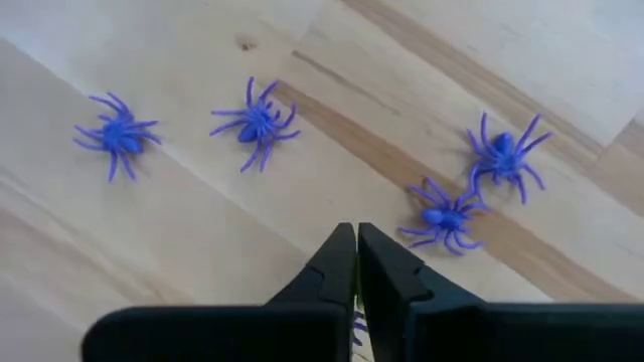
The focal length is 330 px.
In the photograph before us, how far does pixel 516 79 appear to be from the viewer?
0.391 ft

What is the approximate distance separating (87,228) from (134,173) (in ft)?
0.109

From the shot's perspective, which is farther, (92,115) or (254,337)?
(92,115)

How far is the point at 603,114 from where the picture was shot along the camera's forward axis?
0.118 meters

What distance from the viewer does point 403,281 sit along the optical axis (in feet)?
0.219

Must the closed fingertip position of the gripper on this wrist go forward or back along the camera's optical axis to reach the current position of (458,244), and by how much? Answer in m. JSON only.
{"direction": "forward", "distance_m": 0.018}

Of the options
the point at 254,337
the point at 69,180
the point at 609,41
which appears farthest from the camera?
the point at 69,180

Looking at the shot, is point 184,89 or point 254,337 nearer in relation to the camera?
point 254,337

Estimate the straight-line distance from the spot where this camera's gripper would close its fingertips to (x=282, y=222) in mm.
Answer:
37

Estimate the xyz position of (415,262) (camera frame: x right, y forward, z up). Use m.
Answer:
(0.020, 0.075, -0.019)

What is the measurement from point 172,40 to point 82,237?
92 millimetres

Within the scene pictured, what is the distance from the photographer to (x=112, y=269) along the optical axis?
0.456 ft

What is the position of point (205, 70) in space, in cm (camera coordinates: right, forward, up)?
(-4.8, 12.7, 4.3)

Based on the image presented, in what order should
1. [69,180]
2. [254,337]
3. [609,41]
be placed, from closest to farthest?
1. [254,337]
2. [609,41]
3. [69,180]

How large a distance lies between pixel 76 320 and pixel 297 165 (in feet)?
0.397

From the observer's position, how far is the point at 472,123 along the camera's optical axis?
12.2cm

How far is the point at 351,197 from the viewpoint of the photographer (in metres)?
0.128

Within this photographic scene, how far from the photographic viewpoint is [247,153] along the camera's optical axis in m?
0.129

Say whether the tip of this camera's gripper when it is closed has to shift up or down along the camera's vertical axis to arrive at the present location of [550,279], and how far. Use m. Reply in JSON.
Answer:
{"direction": "down", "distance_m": 0.020}

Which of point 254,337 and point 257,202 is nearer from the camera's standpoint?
point 254,337

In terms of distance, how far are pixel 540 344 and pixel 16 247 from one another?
19.1 cm

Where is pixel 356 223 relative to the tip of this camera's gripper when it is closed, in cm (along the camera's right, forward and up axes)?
(0.1, 2.0, 0.1)

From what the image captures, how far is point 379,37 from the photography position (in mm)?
121

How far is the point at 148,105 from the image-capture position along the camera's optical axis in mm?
130

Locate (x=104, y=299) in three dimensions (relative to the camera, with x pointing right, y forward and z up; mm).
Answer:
(-98, 141, -52)

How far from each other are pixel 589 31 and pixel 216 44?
13.7cm
